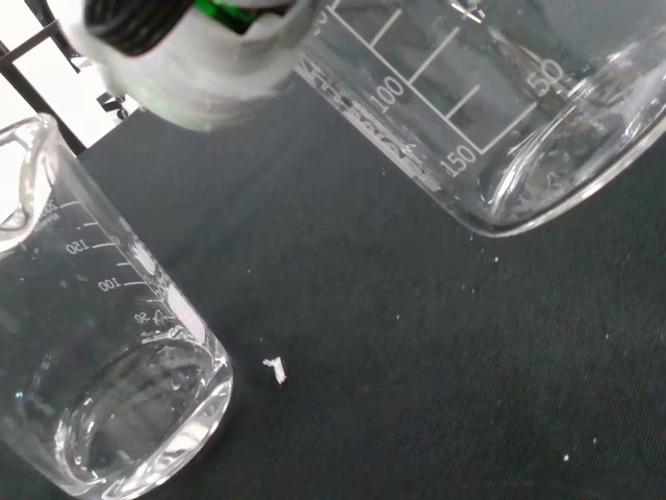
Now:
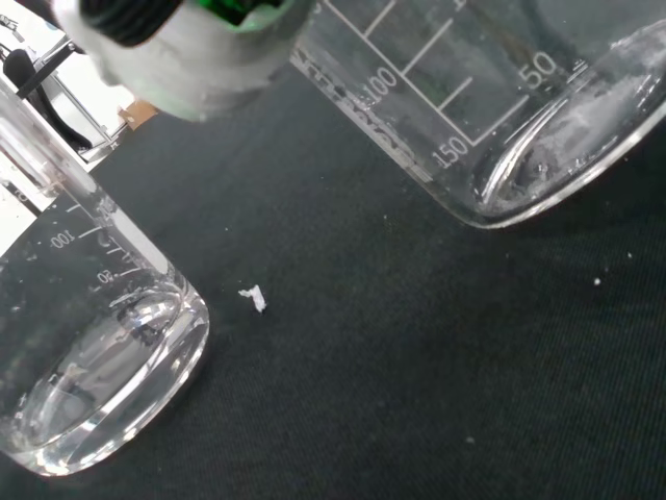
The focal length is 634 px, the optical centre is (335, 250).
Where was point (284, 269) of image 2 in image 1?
[302, 339]
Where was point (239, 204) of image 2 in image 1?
[260, 244]
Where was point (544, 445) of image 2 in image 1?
out of view
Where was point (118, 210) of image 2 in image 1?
[167, 282]
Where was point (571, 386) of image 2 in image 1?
out of view
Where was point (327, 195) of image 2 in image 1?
[345, 264]
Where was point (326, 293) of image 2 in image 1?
[340, 380]
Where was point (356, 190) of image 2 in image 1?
[372, 269]
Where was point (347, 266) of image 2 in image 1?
[360, 355]
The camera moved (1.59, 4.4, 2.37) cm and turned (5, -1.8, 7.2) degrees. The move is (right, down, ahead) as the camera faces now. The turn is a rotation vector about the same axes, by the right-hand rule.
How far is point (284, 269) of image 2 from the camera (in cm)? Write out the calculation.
Same point in image 1: (302, 339)
Lens distortion: small
Corrected for the turn = (302, 339) rotated by (-5, 1.8, -7.2) degrees = (337, 398)
Parallax in y = 398 - 269 = 129 px
Pixels from centre = 398 - 250 = 148 px
Depth = (focal length * move down - pixels from centre * move ahead) / parallax = (634 * 4.4 - 148 * 2.37) / 129 = (2789.6 - 350.76) / 129 = 2438.84 / 129 = 18.9 cm
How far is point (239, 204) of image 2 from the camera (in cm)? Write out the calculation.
Same point in image 1: (260, 244)
Lens distortion: small
Corrected for the turn = (260, 244) rotated by (-5, 1.8, -7.2) degrees = (283, 307)
Parallax in y = 307 - 204 = 103 px
Pixels from centre = 307 - 250 = 57 px
Depth = (focal length * move down - pixels from centre * move ahead) / parallax = (634 * 4.4 - 57 * 2.37) / 103 = (2789.6 - 135.09) / 103 = 2654.51 / 103 = 25.8 cm
